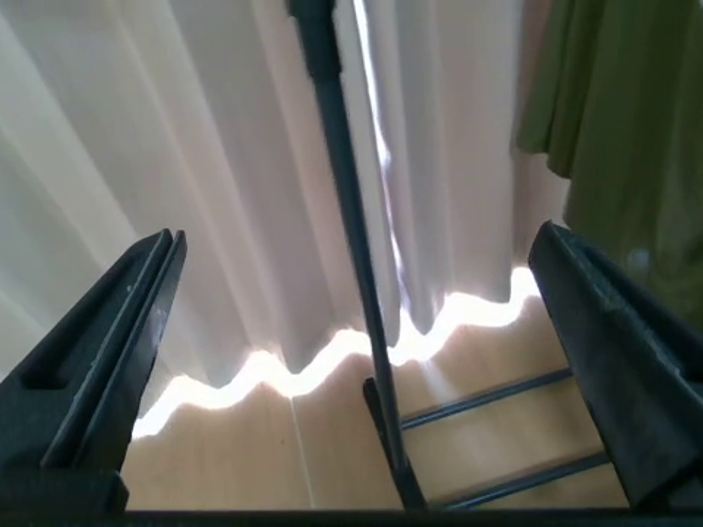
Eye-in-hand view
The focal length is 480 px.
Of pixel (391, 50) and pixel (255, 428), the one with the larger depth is pixel (255, 428).
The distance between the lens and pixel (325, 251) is eighty centimetres.
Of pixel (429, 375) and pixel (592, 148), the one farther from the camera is pixel (429, 375).
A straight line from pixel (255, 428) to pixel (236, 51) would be sixty-nine centimetres long.
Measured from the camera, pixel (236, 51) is fifty-five centimetres away.
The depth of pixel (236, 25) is fifty-three centimetres.
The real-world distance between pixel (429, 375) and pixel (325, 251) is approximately thirty-six centimetres.
